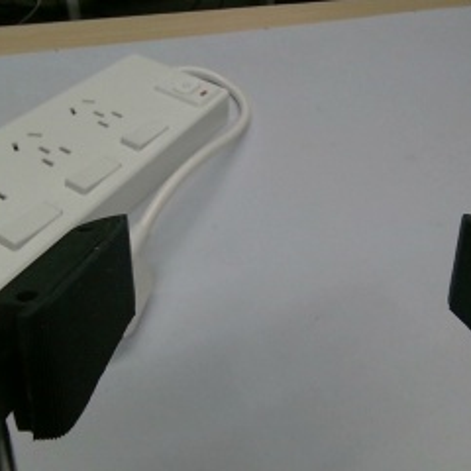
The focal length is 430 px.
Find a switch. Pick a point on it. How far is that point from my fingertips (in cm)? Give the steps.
Where the fingertips would meet: pixel (303, 243), depth ≈ 11.2 cm
Switch: pixel (24, 228), depth ≈ 19.8 cm
Ahead = object depth - fingertip depth = 19.8 - 11.2 = 8.6 cm
Right of the fingertips ≈ -12.2 cm
Down from the fingertips ≈ -0.5 cm
Straight-line distance = √(ahead² + right² + down²) = √(8.6² + (-12.2)² + (-0.5)²) = 14.9 cm
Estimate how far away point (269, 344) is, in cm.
20.5
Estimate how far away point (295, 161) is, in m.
0.299
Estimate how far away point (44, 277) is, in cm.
7.6
